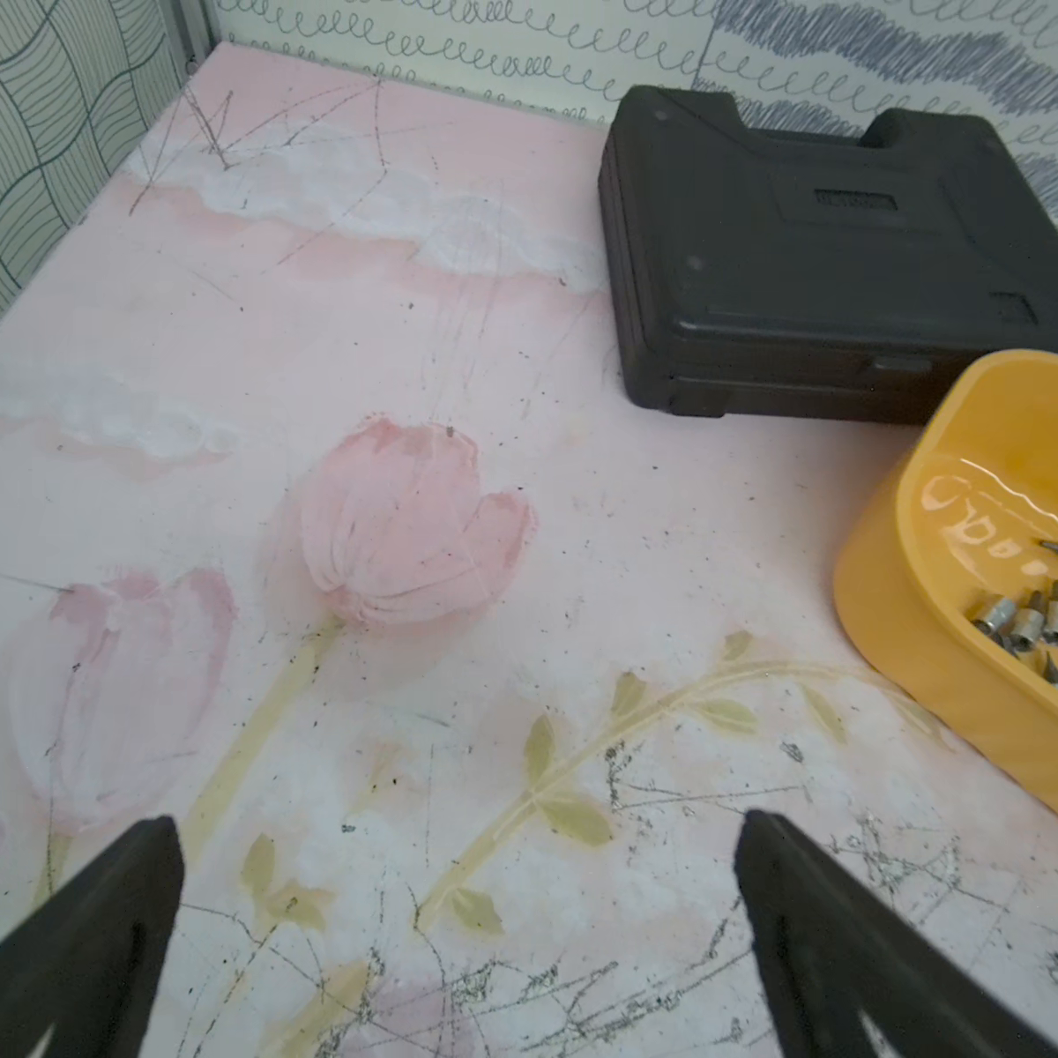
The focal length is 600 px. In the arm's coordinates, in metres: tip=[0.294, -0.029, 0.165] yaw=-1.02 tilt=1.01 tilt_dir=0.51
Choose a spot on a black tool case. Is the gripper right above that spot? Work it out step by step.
Black tool case: pixel (824, 270)
Going straight down, the gripper lands at: (435, 878)
Gap right in the picture ≈ 0.182 m
Gap up in the picture ≈ 0.238 m
Picture right, in the arm's axes = (cos(yaw), sin(yaw)) = (cos(-1.02), sin(-1.02)) = (0.523, -0.852)
Picture up, in the arm's axes = (-sin(yaw), cos(yaw)) = (0.852, 0.523)
Move = gap right * picture right + gap up * picture up = 0.182 * (0.523, -0.852) + 0.238 * (0.852, 0.523) = (0.298, -0.031) m
New position = tip + move = (0.294, -0.029) + (0.298, -0.031) = (0.592, -0.060) m
Distance to move = sqrt(0.298^2 + (-0.031)^2) = 0.300 m
Lined up (within 0.02 m)? 0.300 >= 0.02, so no
